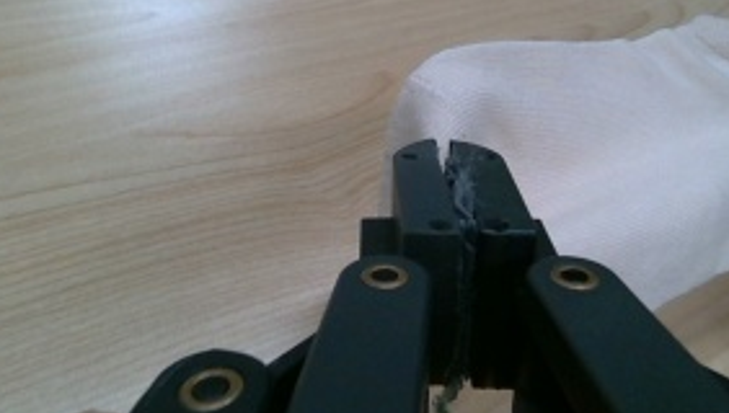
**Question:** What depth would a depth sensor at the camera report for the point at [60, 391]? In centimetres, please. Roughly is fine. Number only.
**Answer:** 14

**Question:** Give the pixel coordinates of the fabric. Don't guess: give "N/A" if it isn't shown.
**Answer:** [668, 153]

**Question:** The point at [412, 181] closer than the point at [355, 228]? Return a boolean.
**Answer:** True

